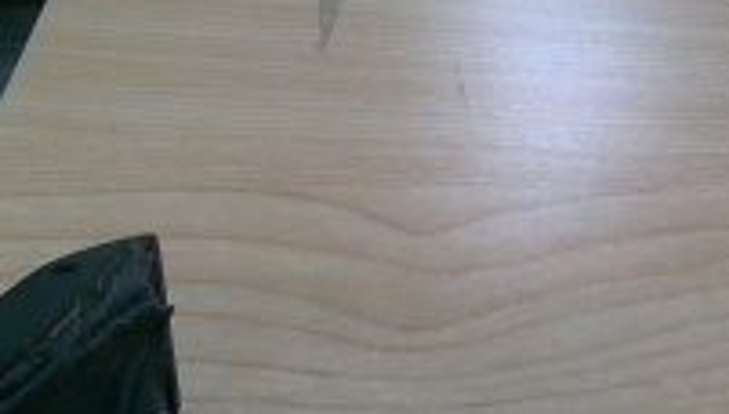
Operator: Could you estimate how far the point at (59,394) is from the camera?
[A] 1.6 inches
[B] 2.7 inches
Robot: B
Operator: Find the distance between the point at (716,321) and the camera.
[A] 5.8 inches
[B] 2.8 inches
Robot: A
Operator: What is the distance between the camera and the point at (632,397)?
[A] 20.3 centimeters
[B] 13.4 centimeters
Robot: B
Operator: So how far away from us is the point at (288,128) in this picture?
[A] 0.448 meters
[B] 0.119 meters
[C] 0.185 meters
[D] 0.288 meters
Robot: C
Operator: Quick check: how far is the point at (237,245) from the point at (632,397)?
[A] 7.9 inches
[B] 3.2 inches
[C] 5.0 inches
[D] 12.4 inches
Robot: B
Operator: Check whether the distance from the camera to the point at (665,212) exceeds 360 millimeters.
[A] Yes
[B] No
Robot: B
